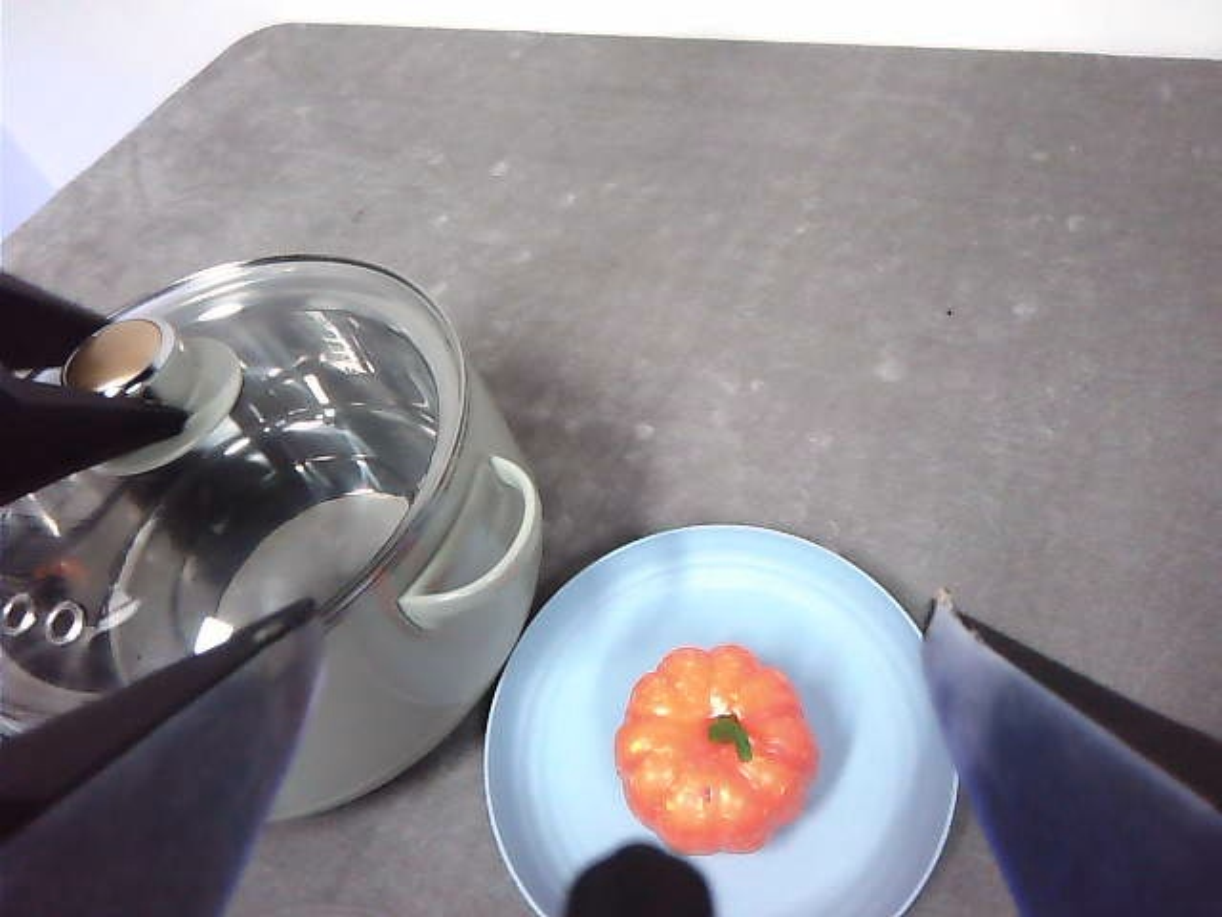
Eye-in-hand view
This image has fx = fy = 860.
object width the orange pumpkin at <715, 744> ... 0.077 meters
closer: the orange pumpkin at <715, 744> or the plate at <766, 591> ... the orange pumpkin
